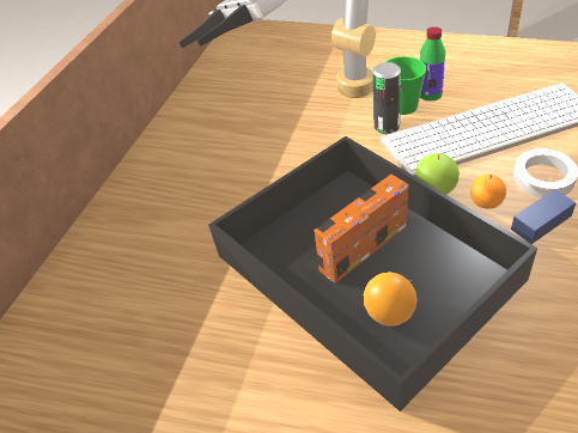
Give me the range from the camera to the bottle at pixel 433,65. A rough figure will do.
around 114 centimetres
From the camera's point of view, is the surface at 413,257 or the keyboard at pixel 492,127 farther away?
the keyboard at pixel 492,127
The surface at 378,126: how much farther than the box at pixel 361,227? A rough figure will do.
around 28 centimetres
